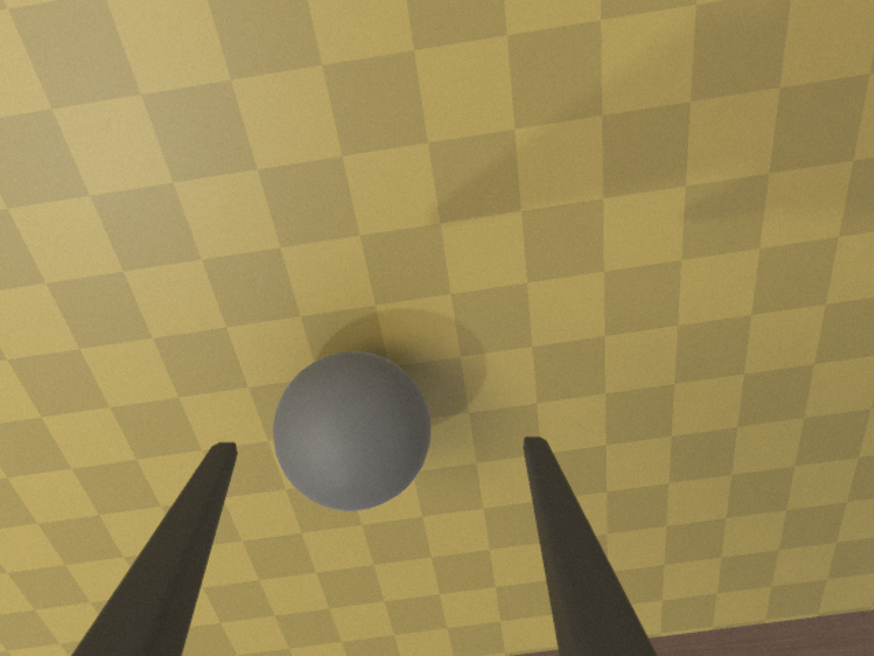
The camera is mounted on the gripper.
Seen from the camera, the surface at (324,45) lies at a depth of 199 mm.
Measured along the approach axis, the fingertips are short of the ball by 41 mm.
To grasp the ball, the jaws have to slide left.
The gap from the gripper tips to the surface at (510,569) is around 195 mm.
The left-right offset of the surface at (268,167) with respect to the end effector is 39 mm left.
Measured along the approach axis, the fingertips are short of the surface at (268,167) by 91 mm.
